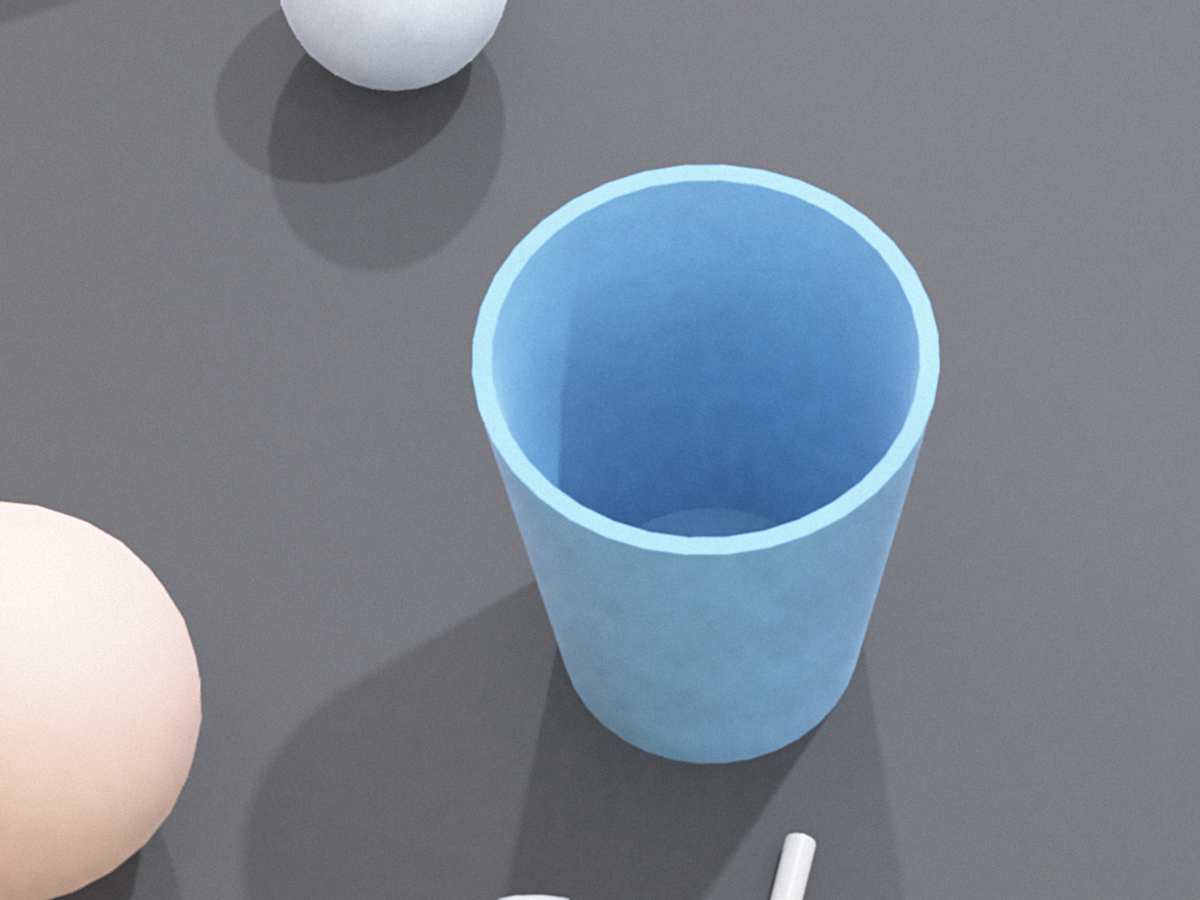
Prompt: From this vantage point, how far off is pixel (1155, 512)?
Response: Around 86.8 cm.

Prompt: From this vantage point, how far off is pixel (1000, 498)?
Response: Around 87.0 cm.

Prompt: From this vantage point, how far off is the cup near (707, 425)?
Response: Around 84.9 cm.

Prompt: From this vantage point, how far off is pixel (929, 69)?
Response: Around 92.1 cm.

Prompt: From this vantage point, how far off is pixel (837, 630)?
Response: Around 81.2 cm.

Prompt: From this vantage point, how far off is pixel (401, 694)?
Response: Around 85.2 cm.

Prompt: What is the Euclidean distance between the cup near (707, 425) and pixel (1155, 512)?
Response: Around 8.3 cm.

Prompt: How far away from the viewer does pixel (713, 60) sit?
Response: Around 92.3 cm.

